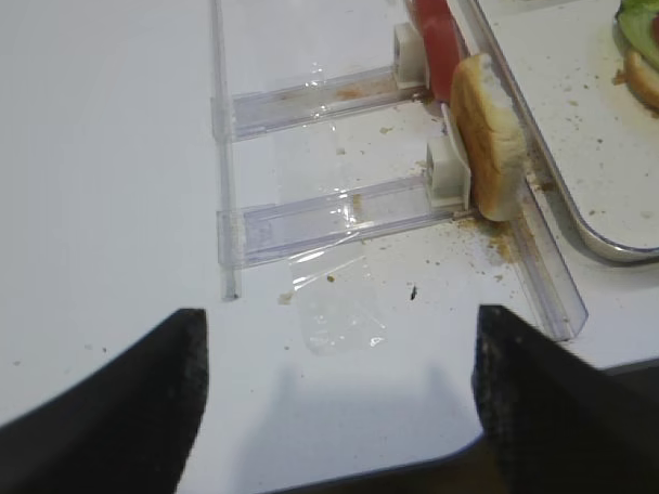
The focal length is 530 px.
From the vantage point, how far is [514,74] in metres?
0.361

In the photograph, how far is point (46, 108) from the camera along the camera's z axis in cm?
41.6

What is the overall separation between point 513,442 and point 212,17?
17.23 inches

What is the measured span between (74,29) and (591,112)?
0.423 m

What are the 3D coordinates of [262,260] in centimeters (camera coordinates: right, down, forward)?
(-4.0, 0.8, 32.0)

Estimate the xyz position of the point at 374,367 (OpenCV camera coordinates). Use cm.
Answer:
(2.3, 6.2, 27.8)

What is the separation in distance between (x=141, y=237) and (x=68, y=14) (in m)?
0.270

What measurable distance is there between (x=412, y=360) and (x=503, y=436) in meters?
0.185

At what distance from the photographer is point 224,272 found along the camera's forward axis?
12.57 inches

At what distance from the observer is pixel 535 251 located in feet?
0.970

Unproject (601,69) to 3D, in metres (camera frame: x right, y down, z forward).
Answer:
(0.182, -0.119, 0.350)

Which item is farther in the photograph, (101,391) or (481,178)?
(481,178)

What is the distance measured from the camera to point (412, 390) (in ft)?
0.885

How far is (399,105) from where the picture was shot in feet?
1.197

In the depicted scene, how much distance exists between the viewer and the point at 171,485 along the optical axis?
0.087 meters

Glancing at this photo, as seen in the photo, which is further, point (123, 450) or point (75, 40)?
point (75, 40)

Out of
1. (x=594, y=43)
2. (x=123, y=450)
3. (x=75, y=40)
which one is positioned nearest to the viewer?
(x=123, y=450)

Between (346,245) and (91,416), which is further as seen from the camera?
(346,245)

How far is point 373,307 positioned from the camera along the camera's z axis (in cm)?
29.4

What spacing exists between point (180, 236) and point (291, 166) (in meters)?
0.085

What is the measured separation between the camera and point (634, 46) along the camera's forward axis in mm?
336

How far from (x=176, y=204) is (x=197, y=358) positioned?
265 millimetres

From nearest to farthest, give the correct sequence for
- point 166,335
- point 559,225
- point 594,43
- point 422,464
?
1. point 166,335
2. point 422,464
3. point 559,225
4. point 594,43
